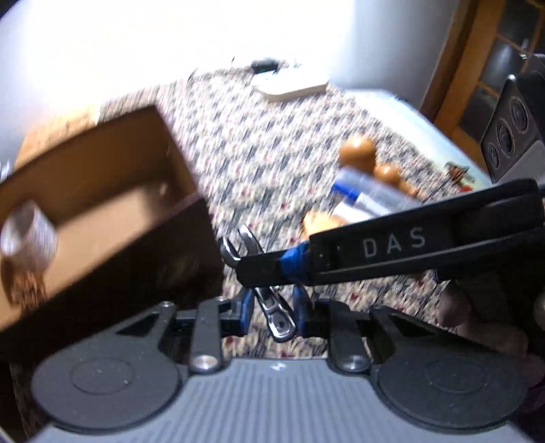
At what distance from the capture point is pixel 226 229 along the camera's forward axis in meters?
0.275

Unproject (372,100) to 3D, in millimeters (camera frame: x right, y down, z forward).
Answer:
(322, -432, 760)

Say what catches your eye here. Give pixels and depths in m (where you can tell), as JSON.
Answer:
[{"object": "marker", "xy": [368, 191], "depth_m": 0.285}, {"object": "flowered tablecloth", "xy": [272, 143], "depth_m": 0.371}, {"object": "brown cardboard box", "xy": [112, 258], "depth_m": 0.135}, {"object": "tape roll", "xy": [27, 231]}]

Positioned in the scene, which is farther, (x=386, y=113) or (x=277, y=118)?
(x=386, y=113)

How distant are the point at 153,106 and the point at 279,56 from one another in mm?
532

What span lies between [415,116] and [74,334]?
948mm

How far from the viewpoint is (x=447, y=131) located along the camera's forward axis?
1102 millimetres

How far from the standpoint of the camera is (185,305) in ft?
0.726

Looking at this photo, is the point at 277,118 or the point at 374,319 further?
the point at 277,118

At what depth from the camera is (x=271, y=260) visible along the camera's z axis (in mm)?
103

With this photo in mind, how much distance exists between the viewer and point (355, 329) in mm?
78

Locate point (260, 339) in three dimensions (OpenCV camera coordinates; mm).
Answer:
(-17, 104, 213)

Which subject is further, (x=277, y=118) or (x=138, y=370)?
(x=277, y=118)

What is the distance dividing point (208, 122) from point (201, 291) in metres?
0.295

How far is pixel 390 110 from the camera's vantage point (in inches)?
28.00

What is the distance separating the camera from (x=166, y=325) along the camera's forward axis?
2.93 inches

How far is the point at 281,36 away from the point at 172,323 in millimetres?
751

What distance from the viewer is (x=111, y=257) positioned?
0.134 m
